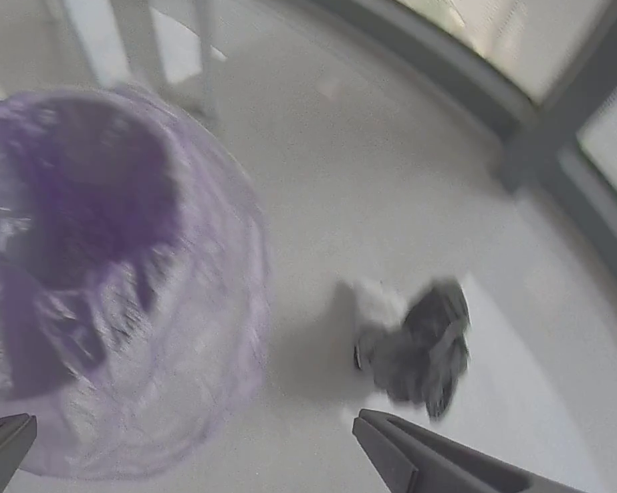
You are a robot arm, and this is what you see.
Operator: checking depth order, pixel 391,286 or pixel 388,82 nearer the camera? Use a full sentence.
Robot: Of pixel 391,286 and pixel 388,82, the one in front from the camera's view is pixel 391,286.
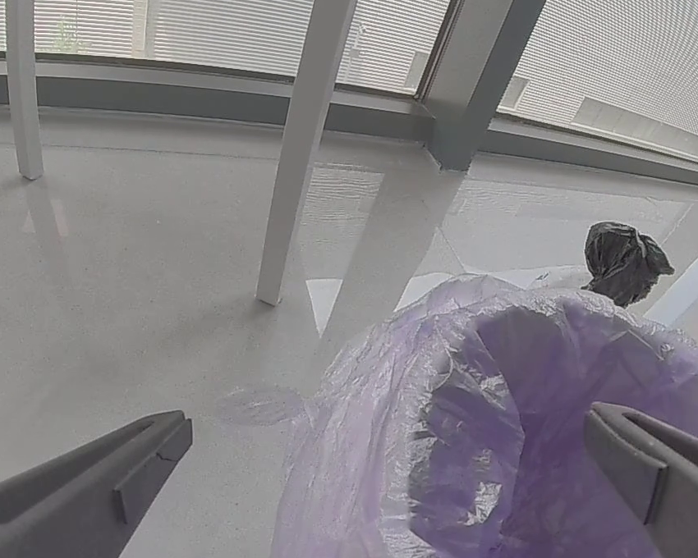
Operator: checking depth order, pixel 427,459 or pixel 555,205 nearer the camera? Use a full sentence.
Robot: Of pixel 427,459 and pixel 555,205, the one in front from the camera's view is pixel 427,459.
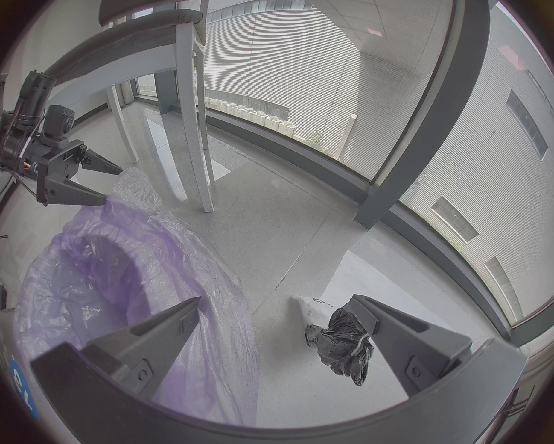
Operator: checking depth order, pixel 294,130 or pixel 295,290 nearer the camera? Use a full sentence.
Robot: Of pixel 294,130 and pixel 295,290, the one in front from the camera's view is pixel 295,290.
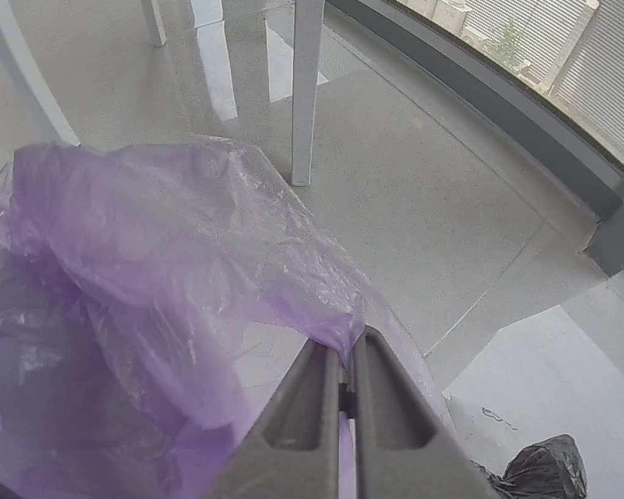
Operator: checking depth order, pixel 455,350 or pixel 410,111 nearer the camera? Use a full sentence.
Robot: Of pixel 455,350 and pixel 410,111, the one in front from the camera's view is pixel 455,350.
